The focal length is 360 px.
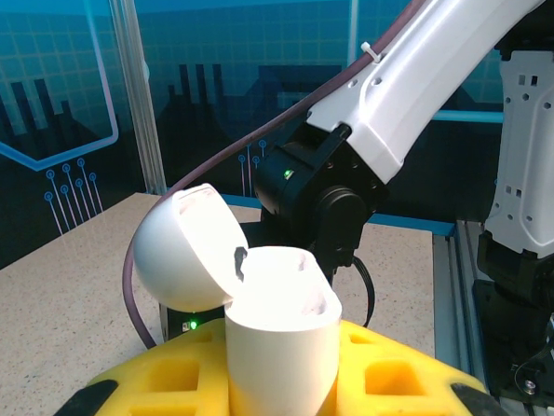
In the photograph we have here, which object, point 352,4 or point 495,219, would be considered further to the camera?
point 352,4

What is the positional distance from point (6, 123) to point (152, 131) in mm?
325

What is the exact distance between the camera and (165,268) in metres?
0.060

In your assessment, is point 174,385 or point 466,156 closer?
point 174,385

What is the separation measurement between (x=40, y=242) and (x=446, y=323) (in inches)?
28.48

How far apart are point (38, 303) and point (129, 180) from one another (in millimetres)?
417

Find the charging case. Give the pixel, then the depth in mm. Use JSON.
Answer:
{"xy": [282, 326], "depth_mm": 56}

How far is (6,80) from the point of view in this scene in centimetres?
60.7

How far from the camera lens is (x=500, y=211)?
14.83 inches

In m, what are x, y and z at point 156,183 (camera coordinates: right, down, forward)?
(-0.316, -0.065, 0.952)

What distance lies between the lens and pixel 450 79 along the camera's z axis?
0.234 meters

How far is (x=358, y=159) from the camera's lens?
0.718 feet

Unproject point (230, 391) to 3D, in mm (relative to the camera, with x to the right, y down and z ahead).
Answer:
(-8, 32, 62)

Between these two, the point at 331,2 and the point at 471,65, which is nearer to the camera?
the point at 471,65

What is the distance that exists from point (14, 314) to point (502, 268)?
64.9 centimetres

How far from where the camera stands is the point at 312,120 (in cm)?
24.3

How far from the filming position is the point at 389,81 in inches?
8.58

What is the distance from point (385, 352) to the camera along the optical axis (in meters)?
0.070
